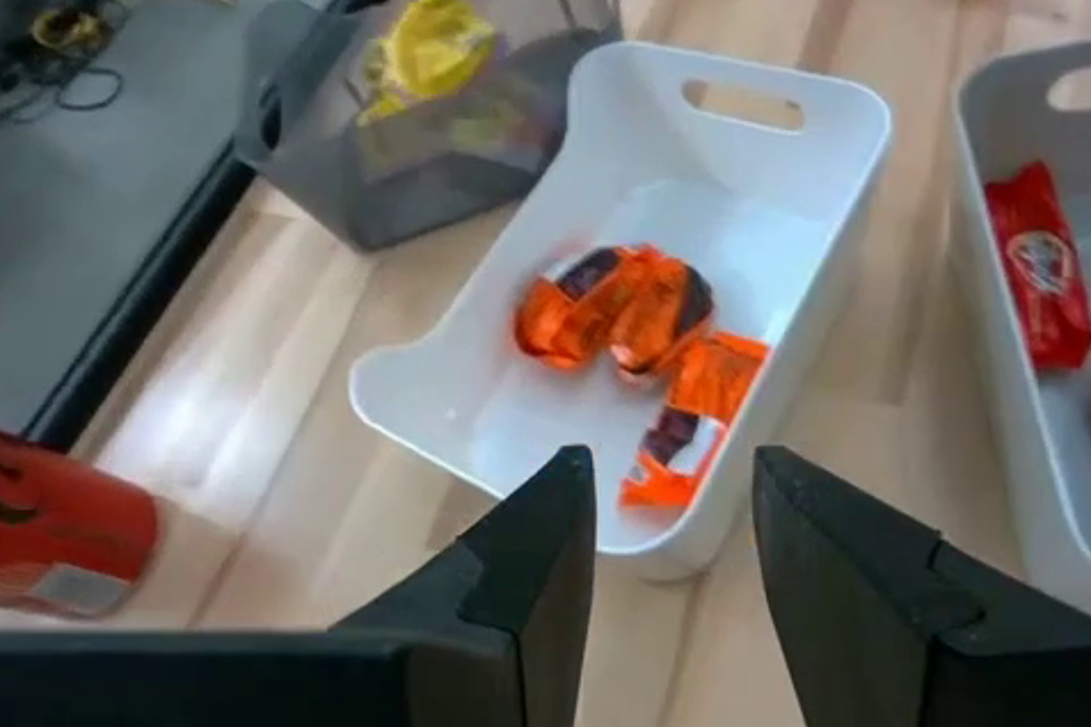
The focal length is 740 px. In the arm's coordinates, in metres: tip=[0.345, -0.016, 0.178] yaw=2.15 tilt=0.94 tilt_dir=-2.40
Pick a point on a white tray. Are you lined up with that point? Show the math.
White tray: pixel (797, 168)
Spot straight below the gripper: (754, 674)
Offset right in the image ≈ 0.043 m
Offset up in the image ≈ 0.197 m
Image right, in the arm's axes = (cos(yaw), sin(yaw)) = (cos(2.15), sin(2.15)) = (-0.547, 0.837)
Image up, in the arm's axes = (-sin(yaw), cos(yaw)) = (-0.837, -0.547)
Move = offset right × image right + offset up × image up = 0.043 × (-0.547, 0.837) + 0.197 × (-0.837, -0.547) = (-0.188, -0.072) m
Goal = tip + move = (0.345, -0.016) + (-0.188, -0.072) = (0.157, -0.088) m
Distance to move = √((-0.188)² + (-0.072)²) = 0.201 m
Lined up (within 0.02 m)? 0.201 ≥ 0.02, so no
